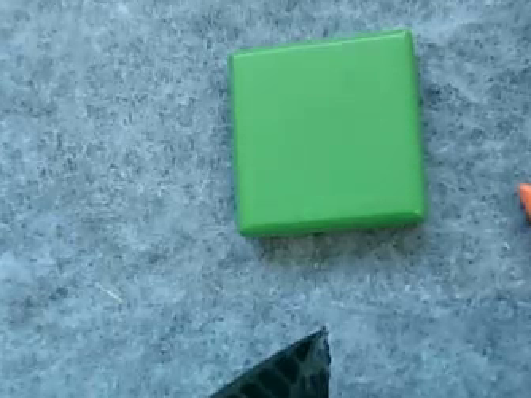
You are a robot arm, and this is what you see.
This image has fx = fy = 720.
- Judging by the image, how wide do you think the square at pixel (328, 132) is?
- About 0.034 m
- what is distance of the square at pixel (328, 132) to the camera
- About 0.129 m
